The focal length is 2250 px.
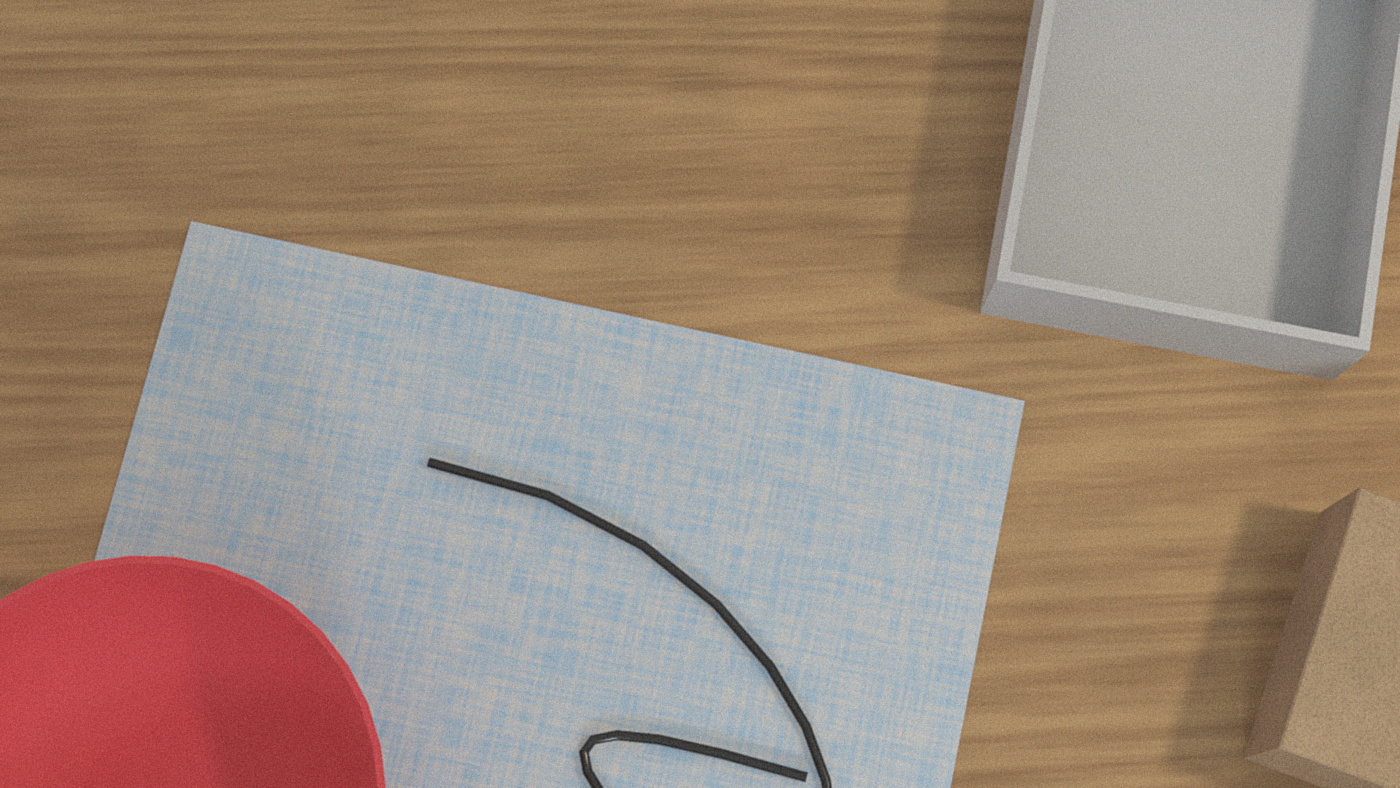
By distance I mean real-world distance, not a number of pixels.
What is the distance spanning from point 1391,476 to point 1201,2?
0.723 feet

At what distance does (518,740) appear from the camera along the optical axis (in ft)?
2.967

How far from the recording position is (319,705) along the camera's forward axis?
2.882 feet

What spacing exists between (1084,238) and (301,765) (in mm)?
390

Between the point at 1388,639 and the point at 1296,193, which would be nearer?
the point at 1388,639

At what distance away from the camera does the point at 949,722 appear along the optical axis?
35.73 inches

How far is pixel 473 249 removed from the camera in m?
0.952

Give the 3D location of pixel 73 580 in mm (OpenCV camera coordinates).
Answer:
(-238, 71, 852)

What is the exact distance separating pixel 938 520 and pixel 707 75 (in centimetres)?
21.7

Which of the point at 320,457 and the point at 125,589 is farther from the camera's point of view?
the point at 320,457

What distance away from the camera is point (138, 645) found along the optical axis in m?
0.891

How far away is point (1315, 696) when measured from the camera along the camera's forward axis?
85.5 cm

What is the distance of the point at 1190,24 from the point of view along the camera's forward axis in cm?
97.5

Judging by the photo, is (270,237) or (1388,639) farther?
(270,237)

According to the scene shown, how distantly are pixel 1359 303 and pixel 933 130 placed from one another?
192 millimetres

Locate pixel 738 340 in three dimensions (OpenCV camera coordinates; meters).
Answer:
(0.016, -0.022, 0.943)

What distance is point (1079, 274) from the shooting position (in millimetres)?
949

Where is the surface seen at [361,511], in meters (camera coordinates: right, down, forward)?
(-0.139, 0.048, 0.925)

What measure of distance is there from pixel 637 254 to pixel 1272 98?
282mm

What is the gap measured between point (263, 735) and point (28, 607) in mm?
107

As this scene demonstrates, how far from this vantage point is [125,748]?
2.947ft
